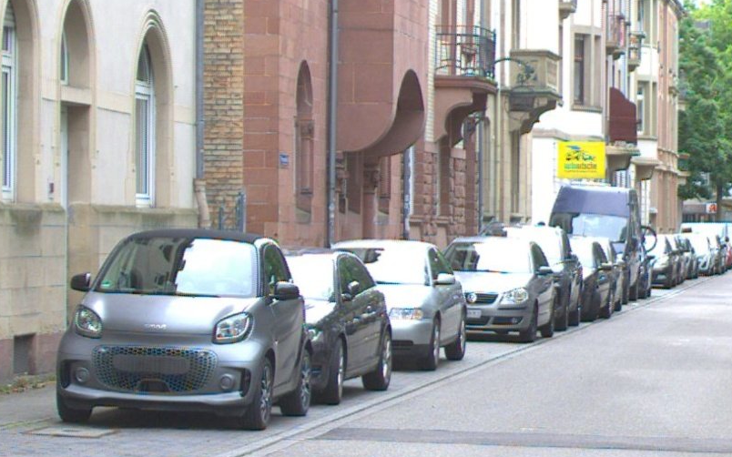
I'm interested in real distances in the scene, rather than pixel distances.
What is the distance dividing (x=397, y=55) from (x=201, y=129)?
36.4 ft

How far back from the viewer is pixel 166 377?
24.3 meters

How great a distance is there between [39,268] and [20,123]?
1.38 metres

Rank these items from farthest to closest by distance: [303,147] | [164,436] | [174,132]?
[303,147] → [174,132] → [164,436]

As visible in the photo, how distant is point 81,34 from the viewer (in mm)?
30741

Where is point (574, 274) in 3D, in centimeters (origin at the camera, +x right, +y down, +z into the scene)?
(299, 65, 4458)

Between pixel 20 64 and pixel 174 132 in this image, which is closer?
pixel 20 64

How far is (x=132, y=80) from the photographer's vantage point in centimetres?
3290

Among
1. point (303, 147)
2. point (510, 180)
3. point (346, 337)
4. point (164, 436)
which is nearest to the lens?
point (164, 436)

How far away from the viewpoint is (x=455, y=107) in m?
50.8

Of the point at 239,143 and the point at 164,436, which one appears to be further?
the point at 239,143

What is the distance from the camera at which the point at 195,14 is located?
36179mm

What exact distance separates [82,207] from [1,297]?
3.15 metres

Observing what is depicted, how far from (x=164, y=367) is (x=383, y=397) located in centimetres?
536

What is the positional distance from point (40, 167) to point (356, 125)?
17300mm

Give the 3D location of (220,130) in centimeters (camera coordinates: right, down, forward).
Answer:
(-173, -116, 3748)

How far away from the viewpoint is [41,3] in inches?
1175

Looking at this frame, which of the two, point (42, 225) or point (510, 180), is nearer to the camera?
point (42, 225)

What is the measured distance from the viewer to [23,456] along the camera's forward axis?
846 inches

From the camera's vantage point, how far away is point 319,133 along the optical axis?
145 ft

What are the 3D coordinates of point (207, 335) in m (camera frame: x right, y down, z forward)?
(-1.24, 0.83, 24.34)

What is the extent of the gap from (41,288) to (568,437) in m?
6.36

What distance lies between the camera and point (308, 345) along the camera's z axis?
82.3ft
